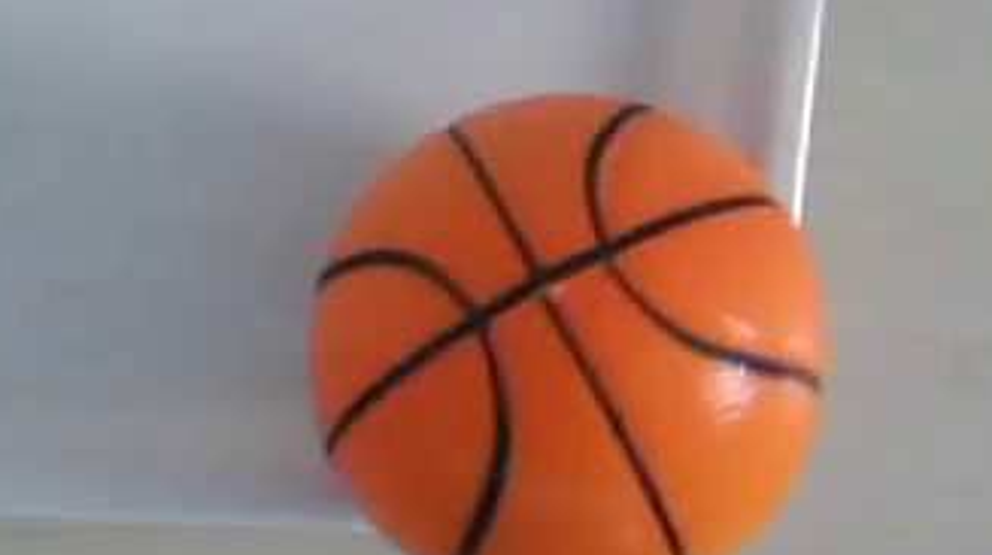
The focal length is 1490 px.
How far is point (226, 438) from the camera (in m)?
0.209
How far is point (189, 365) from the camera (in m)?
0.208
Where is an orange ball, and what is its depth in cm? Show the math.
Position in the image: (565, 347)
Edges: (310, 353), (826, 353)
Span in the image = 826 - 310 = 516 px
True span ≈ 5.6 cm
Distance from the camera = focal length × true span / span in the image = 1490 × 5.6 / 516 = 16.2 cm
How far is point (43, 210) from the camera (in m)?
0.205
